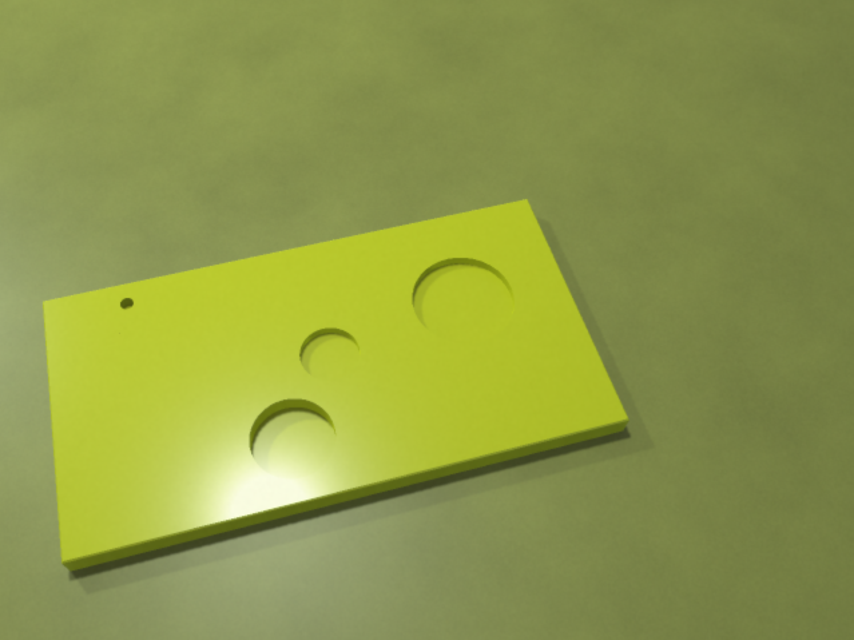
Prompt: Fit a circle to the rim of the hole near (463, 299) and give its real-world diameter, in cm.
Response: 3.7 cm

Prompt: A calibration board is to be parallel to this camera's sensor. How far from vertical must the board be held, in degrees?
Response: 58 deg

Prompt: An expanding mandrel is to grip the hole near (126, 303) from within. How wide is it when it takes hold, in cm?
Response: 0.5 cm

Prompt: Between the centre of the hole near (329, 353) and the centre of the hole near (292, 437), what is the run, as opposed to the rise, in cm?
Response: 3.3 cm

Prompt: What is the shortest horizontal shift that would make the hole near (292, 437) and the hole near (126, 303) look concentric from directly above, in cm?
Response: 8.0 cm

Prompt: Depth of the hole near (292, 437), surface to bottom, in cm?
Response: 0.7 cm

